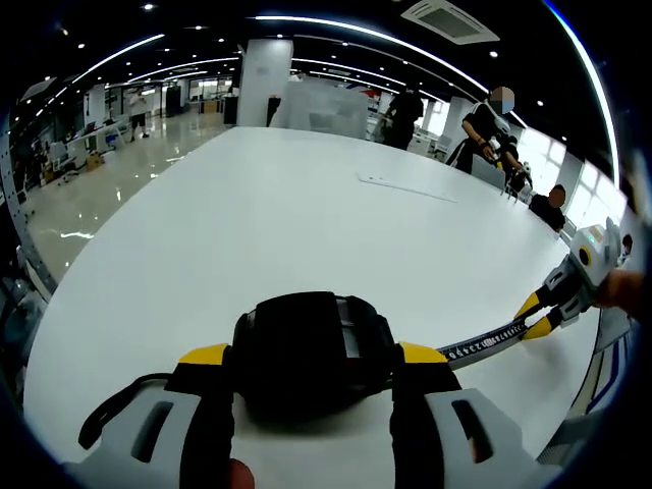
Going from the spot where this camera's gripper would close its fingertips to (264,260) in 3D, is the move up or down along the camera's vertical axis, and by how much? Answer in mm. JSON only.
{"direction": "up", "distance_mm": 45}

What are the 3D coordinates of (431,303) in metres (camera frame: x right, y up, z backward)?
(0.121, -0.062, -0.212)

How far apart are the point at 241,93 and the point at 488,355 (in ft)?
14.060

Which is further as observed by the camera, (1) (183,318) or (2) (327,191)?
(2) (327,191)

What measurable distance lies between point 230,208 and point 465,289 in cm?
34.4

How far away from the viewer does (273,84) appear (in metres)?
2.973

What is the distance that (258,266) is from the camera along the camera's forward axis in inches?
8.38

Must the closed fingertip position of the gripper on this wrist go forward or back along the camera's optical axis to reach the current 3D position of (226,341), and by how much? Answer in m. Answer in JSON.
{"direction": "forward", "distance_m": 0.029}

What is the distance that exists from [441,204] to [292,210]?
1.238 ft

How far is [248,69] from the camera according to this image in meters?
2.676

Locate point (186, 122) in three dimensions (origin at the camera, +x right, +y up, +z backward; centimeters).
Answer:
(-324.1, 300.3, -380.9)

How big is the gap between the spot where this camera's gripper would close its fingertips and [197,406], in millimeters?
81

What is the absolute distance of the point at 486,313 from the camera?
0.208 metres

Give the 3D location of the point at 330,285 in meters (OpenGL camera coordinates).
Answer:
(0.009, -0.038, -0.210)

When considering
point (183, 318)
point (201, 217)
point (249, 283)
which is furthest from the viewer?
point (201, 217)

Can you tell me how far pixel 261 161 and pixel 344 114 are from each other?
693 mm

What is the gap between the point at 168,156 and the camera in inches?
98.13

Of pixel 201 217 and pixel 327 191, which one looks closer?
pixel 201 217

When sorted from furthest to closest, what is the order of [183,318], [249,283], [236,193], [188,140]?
[188,140]
[236,193]
[249,283]
[183,318]

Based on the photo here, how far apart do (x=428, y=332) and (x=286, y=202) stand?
26.4cm

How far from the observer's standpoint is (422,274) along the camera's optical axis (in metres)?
0.247

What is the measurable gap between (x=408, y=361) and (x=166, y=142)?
4833 mm

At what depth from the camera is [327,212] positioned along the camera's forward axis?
0.322 metres

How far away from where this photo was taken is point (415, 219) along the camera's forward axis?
0.364 metres

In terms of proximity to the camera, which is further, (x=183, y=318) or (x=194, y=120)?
(x=194, y=120)

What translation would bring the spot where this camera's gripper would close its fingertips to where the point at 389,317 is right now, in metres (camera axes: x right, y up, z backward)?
(0.061, -0.008, -0.075)

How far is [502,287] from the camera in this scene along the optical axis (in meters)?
0.255
